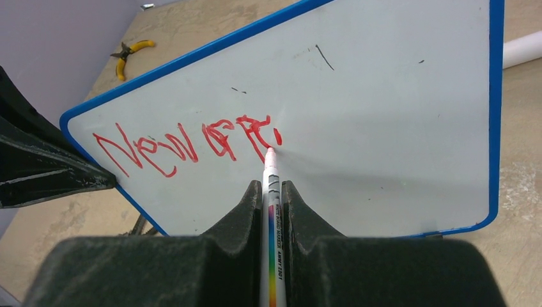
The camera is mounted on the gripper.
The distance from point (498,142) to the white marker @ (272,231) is 16.3 cm.
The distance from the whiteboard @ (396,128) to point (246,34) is 11.0 cm.
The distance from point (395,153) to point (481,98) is 5.9 cm.
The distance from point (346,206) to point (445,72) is 12.1 cm.
